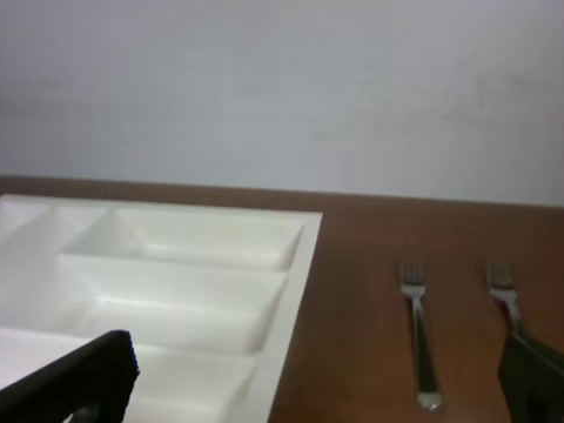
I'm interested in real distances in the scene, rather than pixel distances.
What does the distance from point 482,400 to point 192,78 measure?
1.867 ft

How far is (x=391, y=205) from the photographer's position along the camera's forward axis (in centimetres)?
59.2

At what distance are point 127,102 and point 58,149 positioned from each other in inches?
6.98

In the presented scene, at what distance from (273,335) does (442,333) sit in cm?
16.6

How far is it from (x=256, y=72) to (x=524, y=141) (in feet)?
1.373

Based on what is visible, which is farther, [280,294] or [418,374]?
[280,294]

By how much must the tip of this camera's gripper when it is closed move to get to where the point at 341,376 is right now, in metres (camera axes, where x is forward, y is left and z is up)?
(0.212, -0.041, -0.100)

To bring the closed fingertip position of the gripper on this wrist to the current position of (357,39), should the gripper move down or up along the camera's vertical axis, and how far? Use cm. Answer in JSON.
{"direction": "up", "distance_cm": 27.9}

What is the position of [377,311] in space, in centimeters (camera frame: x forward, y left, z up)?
(37.2, -9.5, -10.0)

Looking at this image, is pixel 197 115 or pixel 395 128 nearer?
pixel 395 128

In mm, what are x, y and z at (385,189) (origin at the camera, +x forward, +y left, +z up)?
(624, -174, 36)

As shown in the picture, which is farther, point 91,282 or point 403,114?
point 403,114

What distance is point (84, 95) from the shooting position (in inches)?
26.19

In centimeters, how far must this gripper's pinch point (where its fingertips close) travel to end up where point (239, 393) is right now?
20.5

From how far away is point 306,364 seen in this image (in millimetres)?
320

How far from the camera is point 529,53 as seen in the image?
48.8cm

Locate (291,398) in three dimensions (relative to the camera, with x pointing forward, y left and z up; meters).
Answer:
(0.292, -0.008, -0.144)

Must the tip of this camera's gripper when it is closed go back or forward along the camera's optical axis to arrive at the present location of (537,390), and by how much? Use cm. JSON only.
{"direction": "back", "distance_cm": 1.9}

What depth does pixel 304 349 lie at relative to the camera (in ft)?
1.098

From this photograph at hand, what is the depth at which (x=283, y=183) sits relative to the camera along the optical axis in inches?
25.93

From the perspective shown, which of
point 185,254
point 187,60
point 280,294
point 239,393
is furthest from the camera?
point 187,60

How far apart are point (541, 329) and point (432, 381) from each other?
0.134m

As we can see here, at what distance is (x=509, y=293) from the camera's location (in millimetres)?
380

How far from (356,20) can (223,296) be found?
1.346 feet

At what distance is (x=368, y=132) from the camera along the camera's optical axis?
58.8 cm

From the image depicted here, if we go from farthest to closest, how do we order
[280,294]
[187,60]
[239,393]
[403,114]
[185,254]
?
1. [187,60]
2. [403,114]
3. [185,254]
4. [280,294]
5. [239,393]

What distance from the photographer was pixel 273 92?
594mm
